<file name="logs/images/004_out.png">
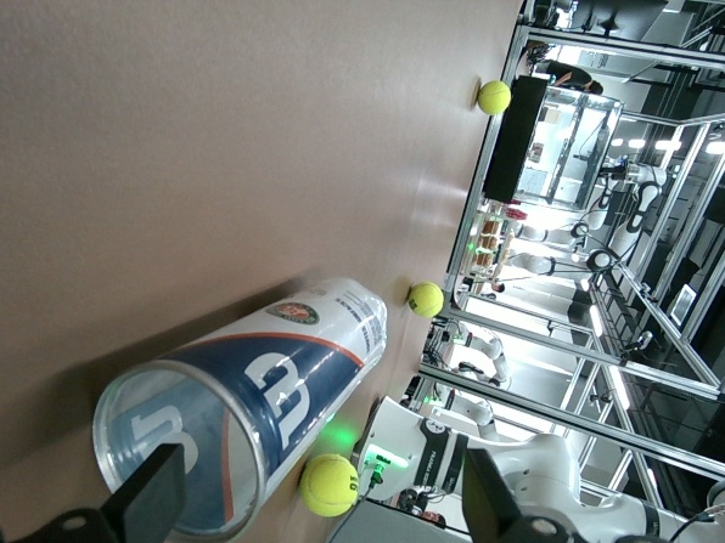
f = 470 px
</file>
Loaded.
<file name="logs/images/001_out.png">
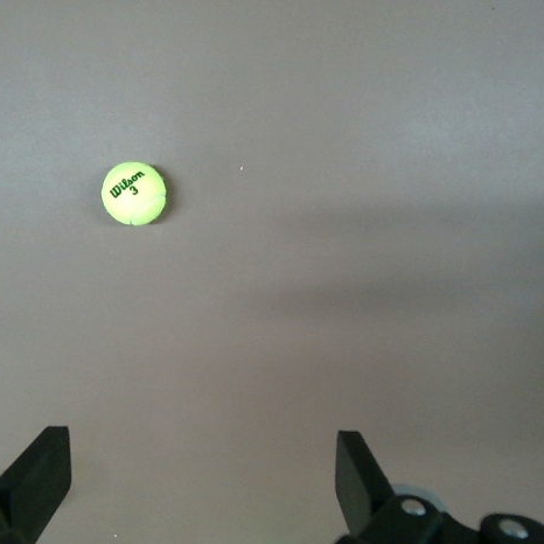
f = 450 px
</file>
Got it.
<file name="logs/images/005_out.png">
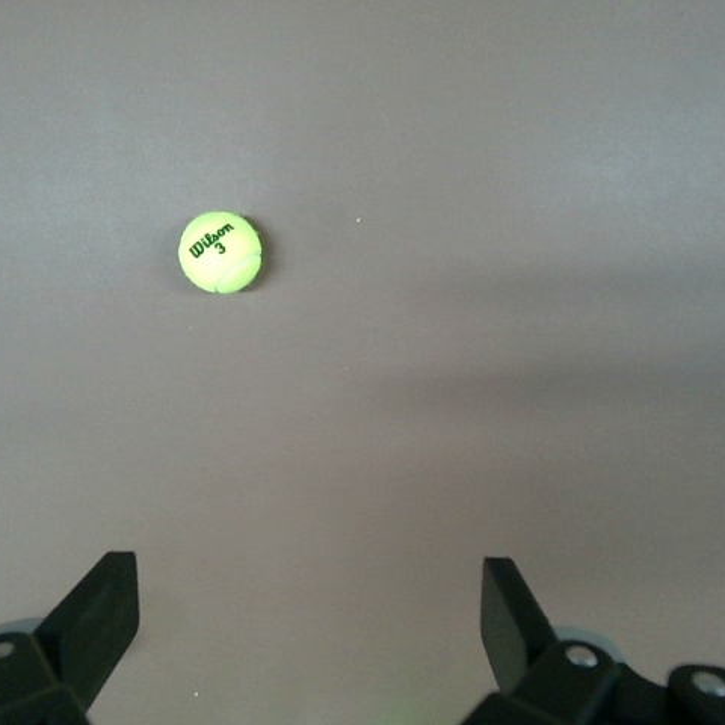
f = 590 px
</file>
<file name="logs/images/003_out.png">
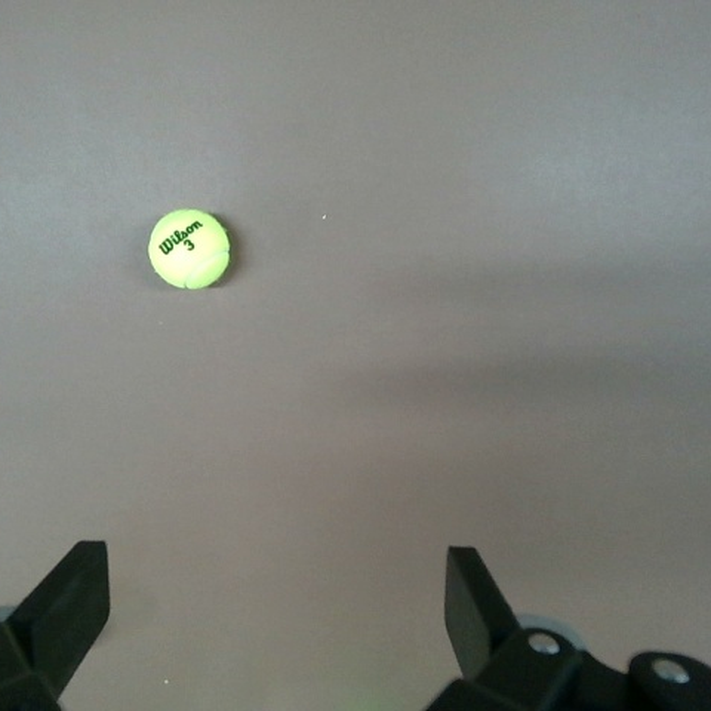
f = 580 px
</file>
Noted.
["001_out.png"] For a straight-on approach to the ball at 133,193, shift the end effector 9.2 cm to the left and 13.0 cm up.
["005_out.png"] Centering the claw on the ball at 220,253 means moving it 9.2 cm to the left and 12.8 cm up.
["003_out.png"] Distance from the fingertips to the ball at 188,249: 35.8 cm.
